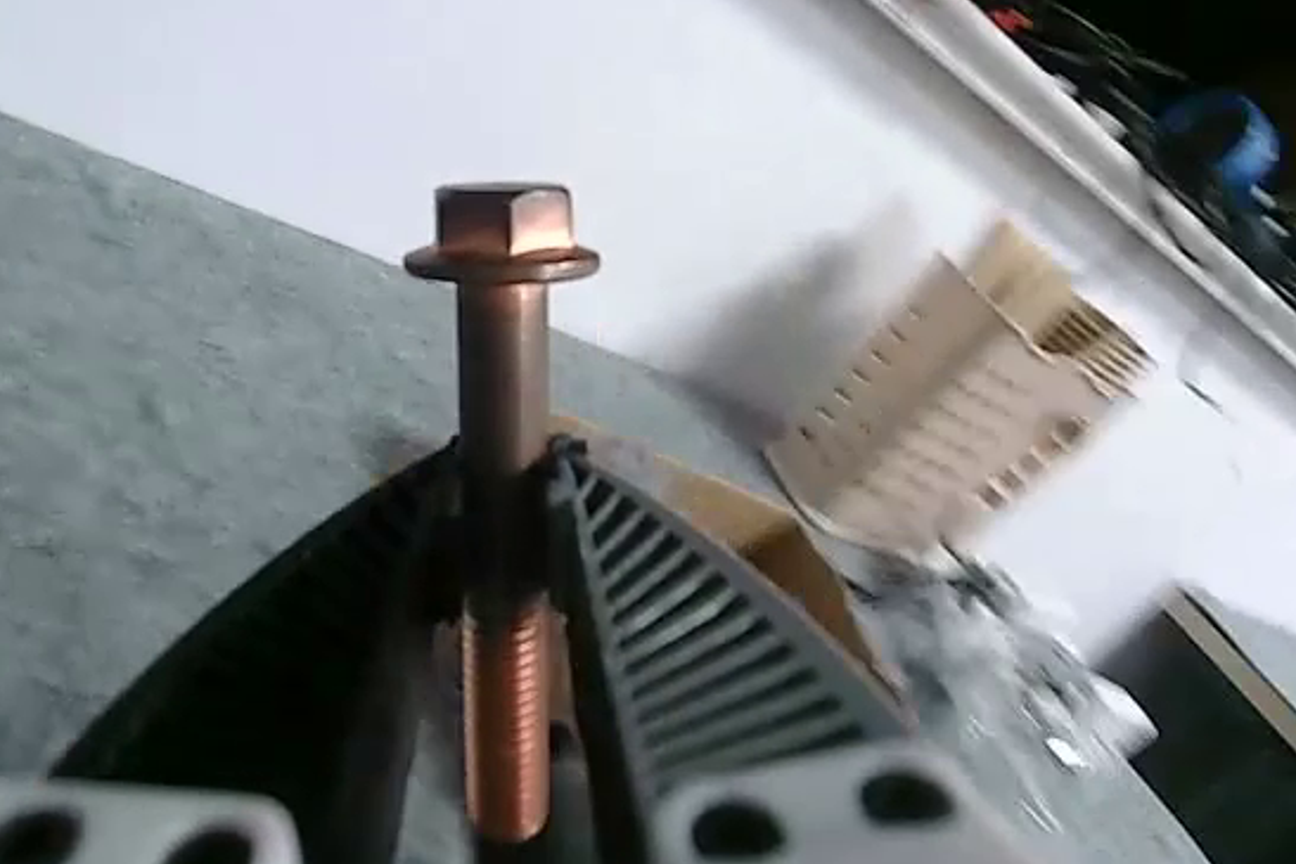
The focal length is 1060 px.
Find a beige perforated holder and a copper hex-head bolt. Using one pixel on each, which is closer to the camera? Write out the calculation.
Beige perforated holder: pixel (984, 382), depth ≈ 57.2 cm
Copper hex-head bolt: pixel (505, 240), depth ≈ 10.8 cm
Depths: 10.8 < 57.2
Closer to the camera: copper hex-head bolt
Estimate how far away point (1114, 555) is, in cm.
103.4
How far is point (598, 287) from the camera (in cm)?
59.8
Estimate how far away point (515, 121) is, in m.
0.52
